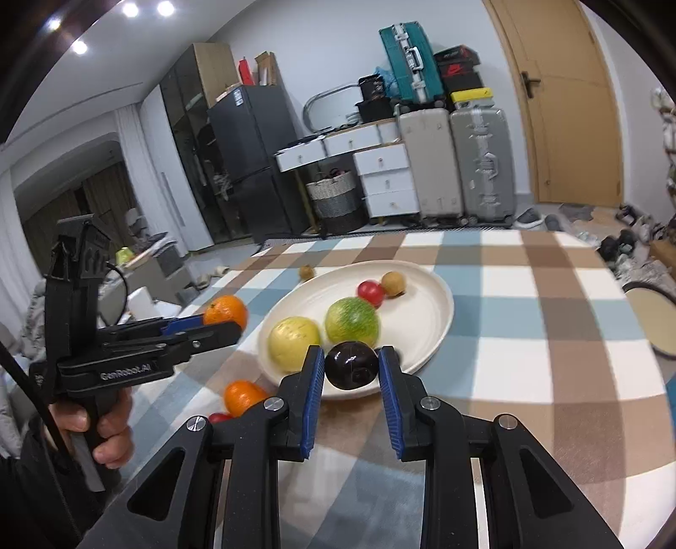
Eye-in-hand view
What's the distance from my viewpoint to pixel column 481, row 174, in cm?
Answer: 125.3 centimeters
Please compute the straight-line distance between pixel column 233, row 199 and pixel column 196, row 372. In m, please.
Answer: 2.394 meters
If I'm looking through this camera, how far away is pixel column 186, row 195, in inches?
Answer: 95.6 inches
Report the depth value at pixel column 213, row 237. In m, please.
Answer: 2.710 meters
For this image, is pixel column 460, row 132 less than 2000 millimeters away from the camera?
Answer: yes
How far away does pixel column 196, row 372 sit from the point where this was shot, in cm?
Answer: 27.1 centimeters
